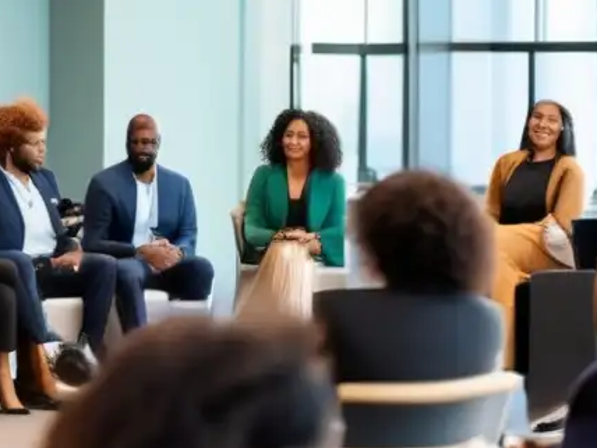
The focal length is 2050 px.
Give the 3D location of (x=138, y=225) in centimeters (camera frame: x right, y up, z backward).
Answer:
(-82, -1, -1057)

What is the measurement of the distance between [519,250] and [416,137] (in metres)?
3.59

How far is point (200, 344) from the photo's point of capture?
168 centimetres

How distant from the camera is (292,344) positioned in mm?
1716

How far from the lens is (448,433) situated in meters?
4.96

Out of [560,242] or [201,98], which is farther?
[201,98]

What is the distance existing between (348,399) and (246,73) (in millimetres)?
9384

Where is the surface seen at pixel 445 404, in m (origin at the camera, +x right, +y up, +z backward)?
(0.35, -0.43, -4.89)

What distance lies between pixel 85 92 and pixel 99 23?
500mm

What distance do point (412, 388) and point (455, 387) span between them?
0.11 m

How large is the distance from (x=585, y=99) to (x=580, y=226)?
146 inches

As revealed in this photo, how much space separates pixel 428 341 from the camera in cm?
482

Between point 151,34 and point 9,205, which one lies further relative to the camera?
point 151,34

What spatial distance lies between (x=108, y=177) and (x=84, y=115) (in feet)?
12.8

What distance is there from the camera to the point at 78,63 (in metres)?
14.5

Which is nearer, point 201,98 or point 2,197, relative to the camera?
point 2,197

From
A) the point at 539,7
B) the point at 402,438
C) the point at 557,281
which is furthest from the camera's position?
the point at 539,7

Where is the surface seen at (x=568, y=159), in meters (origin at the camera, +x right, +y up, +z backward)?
(1.28, 0.30, -9.75)

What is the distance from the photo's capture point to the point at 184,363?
1.66 m

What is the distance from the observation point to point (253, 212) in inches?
410

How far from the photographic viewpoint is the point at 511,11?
13114 mm

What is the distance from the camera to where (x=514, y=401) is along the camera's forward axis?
393 inches

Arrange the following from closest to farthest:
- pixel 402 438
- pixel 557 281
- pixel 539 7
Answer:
pixel 402 438 < pixel 557 281 < pixel 539 7
